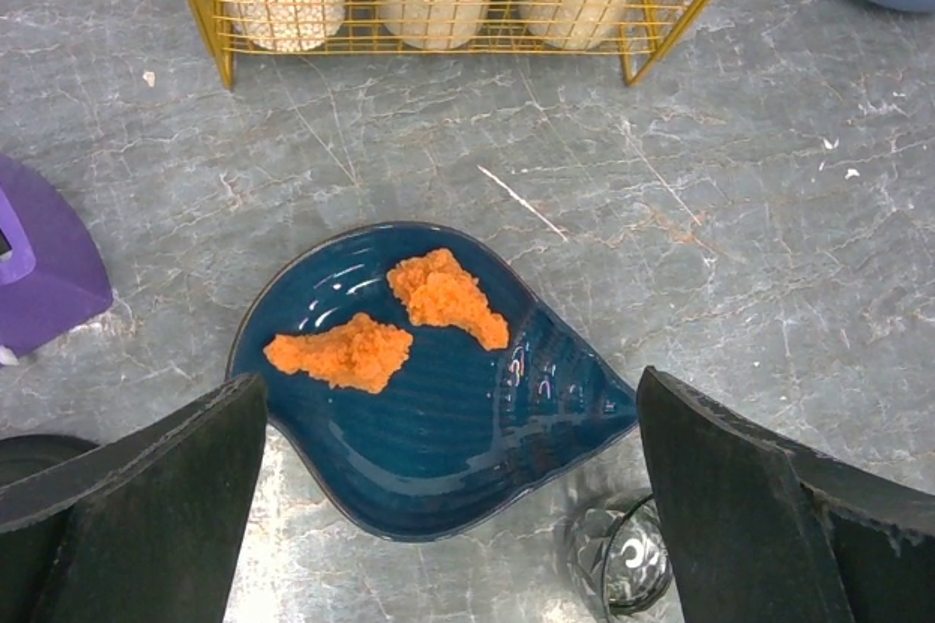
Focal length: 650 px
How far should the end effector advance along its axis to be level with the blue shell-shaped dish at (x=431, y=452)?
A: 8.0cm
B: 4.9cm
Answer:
A
